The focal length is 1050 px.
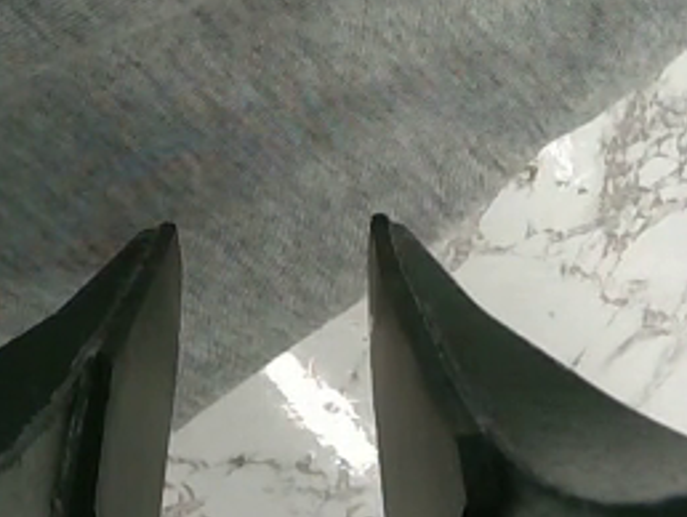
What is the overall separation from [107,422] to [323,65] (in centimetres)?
7.6

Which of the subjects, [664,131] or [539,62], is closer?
[539,62]

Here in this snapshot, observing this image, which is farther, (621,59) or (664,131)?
(664,131)

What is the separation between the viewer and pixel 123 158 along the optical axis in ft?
0.477

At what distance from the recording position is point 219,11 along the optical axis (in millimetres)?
139

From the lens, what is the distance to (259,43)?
14.5 centimetres

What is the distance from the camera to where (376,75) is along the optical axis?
15.4 cm

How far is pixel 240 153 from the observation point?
153mm

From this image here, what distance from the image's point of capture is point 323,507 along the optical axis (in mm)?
232

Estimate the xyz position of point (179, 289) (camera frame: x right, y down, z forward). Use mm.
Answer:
(-23, 4, 150)

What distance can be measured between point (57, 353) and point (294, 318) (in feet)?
0.271

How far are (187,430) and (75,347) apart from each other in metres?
0.104

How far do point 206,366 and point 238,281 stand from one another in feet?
0.059

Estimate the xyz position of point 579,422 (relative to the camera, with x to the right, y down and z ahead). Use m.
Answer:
(0.018, 0.012, 0.082)

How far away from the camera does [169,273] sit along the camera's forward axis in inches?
5.08

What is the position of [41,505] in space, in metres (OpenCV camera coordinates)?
(-0.019, 0.016, 0.068)

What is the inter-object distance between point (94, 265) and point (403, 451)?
6.5 centimetres

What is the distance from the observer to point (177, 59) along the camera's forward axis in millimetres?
142

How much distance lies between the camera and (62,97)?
5.40 inches

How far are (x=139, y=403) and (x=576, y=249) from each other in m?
0.130
